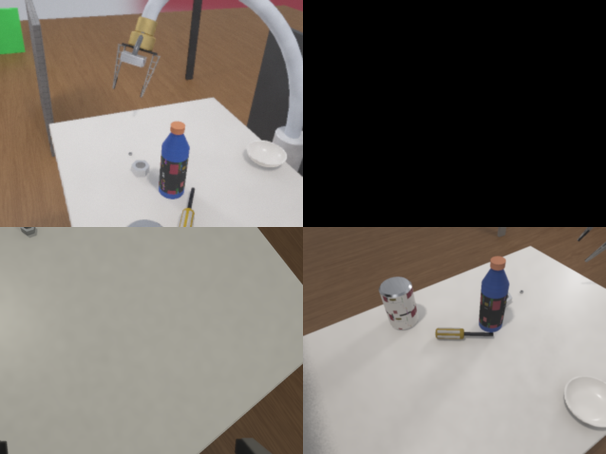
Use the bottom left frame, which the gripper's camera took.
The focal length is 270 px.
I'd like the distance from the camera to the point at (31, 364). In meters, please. 0.178
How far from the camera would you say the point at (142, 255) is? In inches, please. 8.8
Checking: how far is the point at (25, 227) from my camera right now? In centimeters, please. 20.1
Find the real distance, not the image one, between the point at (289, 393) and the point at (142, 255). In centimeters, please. 118.8
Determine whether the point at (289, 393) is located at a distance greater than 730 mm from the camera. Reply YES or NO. YES
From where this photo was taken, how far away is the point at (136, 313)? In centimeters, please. 20.9
